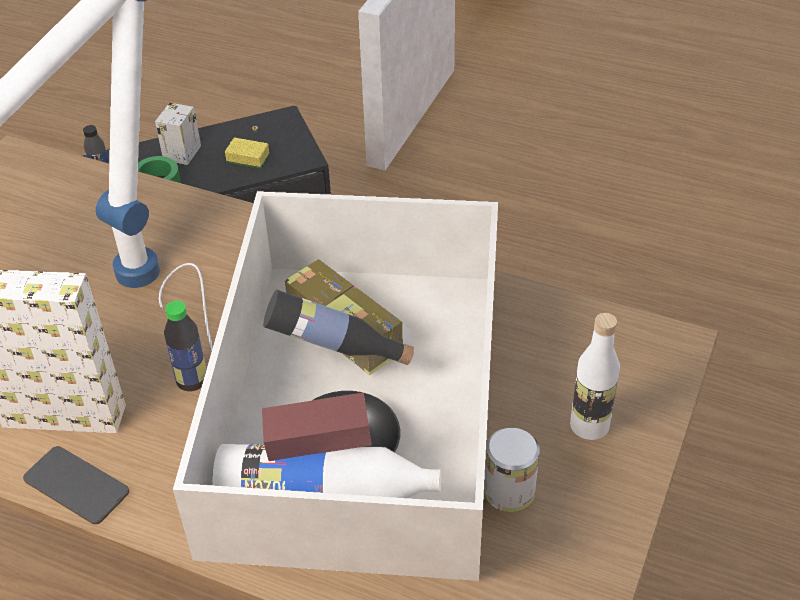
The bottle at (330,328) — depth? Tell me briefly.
About 1.7 metres from the camera.

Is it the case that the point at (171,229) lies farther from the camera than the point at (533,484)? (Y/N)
Y

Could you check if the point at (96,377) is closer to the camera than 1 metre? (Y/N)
N

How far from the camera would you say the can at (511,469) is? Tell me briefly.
About 1.6 metres from the camera.

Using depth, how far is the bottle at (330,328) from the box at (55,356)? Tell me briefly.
That's roughly 0.4 metres.

